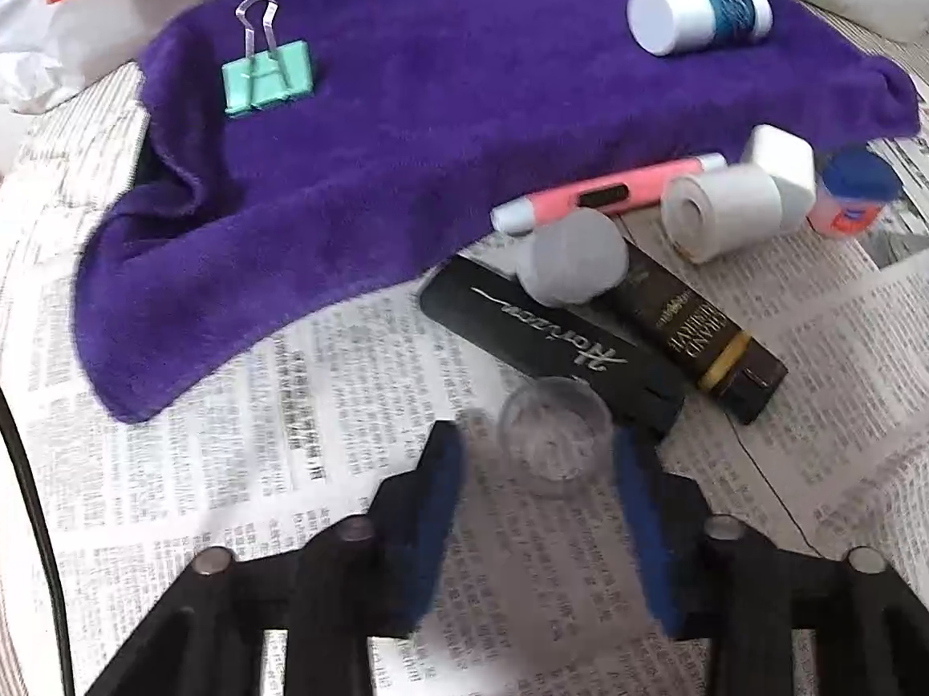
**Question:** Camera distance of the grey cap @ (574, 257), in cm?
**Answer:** Depth: 12.6 centimeters.

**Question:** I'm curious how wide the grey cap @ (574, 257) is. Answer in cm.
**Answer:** 3.0 centimeters wide.

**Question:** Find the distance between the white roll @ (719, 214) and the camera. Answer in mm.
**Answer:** 139 millimeters or so.

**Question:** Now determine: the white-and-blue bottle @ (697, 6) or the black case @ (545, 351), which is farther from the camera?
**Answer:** The white-and-blue bottle is the farther one.

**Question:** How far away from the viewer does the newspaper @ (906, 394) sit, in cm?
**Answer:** 13.6 centimeters, roughly.

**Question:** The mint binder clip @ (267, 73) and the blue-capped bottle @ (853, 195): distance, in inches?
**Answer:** About 9.8 inches, straight-line.

